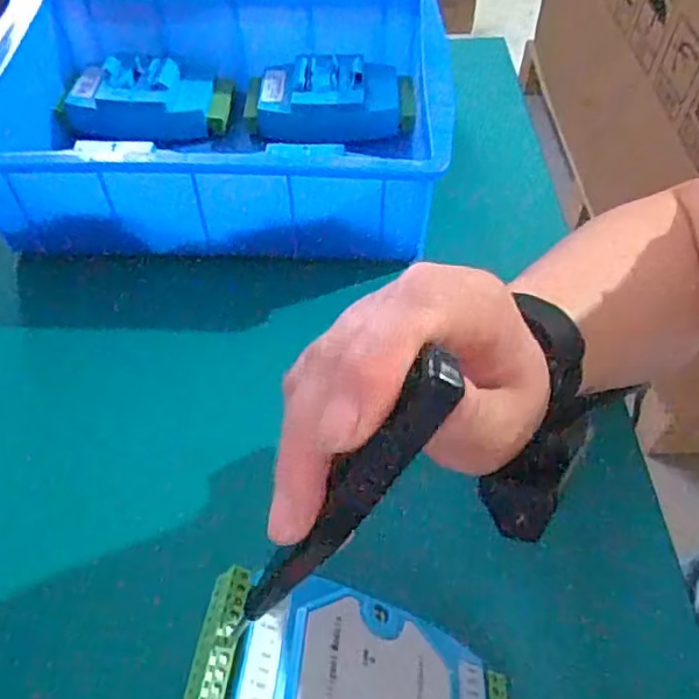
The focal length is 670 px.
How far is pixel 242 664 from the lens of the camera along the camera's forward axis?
0.22m

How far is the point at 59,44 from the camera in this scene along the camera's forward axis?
0.48m

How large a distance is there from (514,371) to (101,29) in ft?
1.42

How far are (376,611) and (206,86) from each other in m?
0.40

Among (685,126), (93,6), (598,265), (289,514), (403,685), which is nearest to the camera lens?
(289,514)

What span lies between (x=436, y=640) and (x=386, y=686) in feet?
0.12

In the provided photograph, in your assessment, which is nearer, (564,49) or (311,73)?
(311,73)

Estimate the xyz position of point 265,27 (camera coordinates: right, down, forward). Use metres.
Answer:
(-0.062, -0.238, 0.493)

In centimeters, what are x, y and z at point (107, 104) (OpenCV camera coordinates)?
(-17.5, -17.7, 48.1)

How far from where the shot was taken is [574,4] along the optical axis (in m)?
1.44

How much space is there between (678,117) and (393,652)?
1158mm

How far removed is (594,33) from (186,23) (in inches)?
47.88

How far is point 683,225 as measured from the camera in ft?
1.21

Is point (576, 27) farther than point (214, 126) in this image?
Yes

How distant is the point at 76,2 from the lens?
0.48m

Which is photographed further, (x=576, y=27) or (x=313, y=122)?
(x=576, y=27)

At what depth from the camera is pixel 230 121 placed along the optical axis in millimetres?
499

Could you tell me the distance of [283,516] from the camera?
0.581ft

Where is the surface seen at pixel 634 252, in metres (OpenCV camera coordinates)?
(0.149, -0.051, 0.347)

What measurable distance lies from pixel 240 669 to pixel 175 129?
39.3cm

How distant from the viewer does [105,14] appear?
1.584 ft

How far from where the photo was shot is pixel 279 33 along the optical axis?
495 millimetres

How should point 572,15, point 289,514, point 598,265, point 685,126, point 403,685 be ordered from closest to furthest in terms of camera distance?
point 289,514
point 403,685
point 598,265
point 685,126
point 572,15
